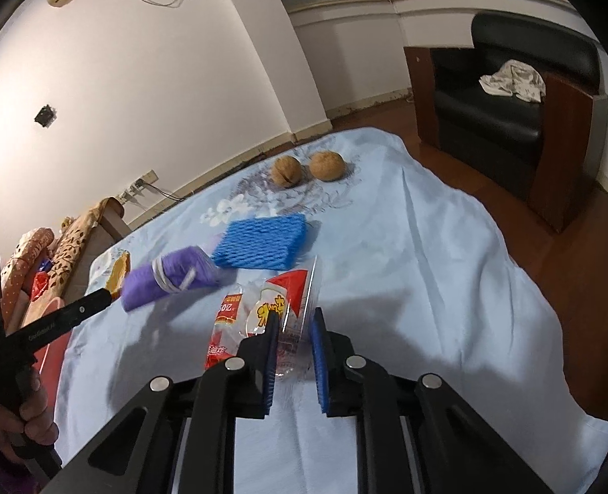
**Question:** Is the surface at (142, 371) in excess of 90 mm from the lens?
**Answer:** yep

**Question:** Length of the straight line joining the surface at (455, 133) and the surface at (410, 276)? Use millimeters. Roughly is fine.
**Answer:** around 1061 mm

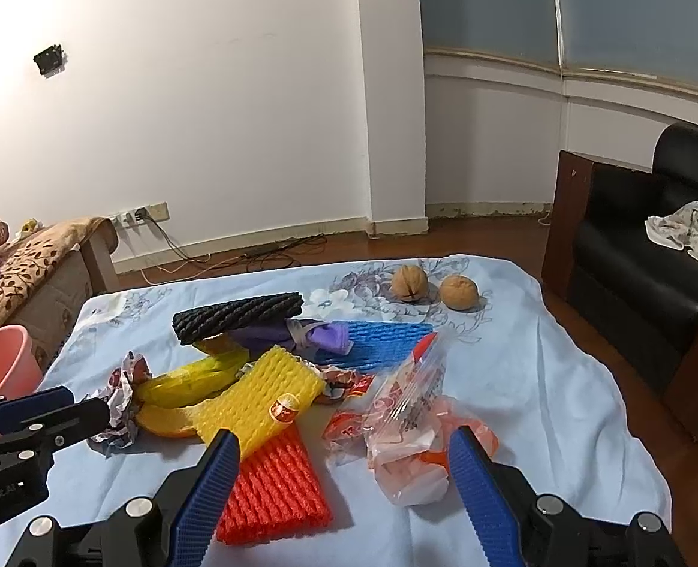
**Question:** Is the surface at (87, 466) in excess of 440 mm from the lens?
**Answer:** nope

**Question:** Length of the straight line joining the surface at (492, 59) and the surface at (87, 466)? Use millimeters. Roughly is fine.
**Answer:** around 2194 mm

